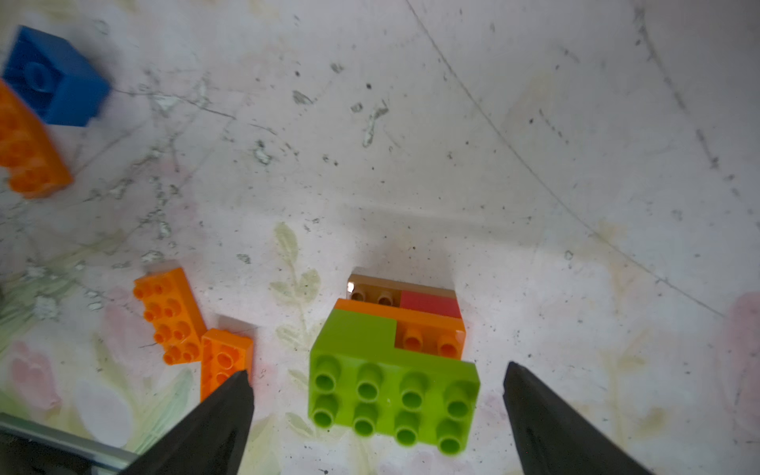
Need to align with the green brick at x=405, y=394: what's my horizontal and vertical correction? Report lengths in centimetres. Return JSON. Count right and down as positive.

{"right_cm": 1.0, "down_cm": 0.5}

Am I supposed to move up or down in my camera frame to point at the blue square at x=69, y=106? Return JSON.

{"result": "up"}

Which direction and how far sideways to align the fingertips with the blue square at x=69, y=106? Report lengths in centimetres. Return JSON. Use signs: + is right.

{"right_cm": -16.8}

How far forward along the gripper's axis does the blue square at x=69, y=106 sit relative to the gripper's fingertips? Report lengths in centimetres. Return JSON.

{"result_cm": 9.4}

